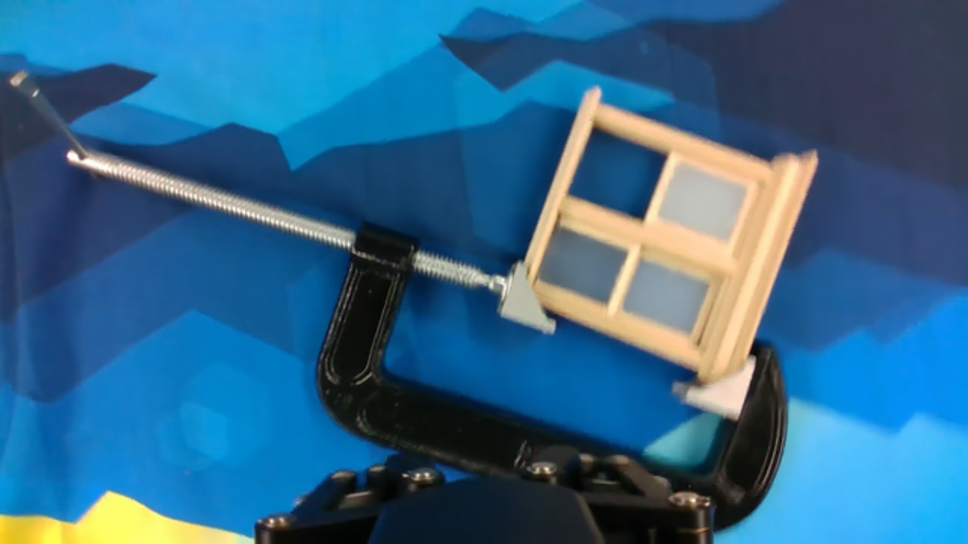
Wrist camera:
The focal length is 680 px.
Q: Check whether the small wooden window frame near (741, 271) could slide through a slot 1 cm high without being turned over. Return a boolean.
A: False
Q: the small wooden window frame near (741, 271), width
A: 14.9 cm, roughly.
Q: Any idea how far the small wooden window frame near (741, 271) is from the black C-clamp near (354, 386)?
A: 25.5 cm or so.
